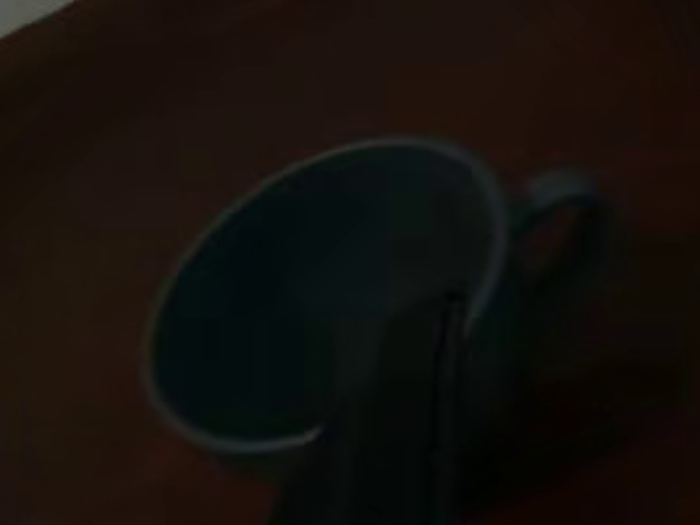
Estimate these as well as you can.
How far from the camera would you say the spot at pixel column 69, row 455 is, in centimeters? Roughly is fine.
It's 39 cm away.
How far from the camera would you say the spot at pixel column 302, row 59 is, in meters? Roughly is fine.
Its depth is about 0.51 m.
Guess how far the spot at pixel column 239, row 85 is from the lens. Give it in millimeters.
519 mm, roughly.
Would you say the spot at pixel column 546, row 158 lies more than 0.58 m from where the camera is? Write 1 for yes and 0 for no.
0
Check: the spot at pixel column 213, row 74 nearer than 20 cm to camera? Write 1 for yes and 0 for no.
0
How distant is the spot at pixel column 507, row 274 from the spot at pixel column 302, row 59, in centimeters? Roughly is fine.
It's about 28 cm.
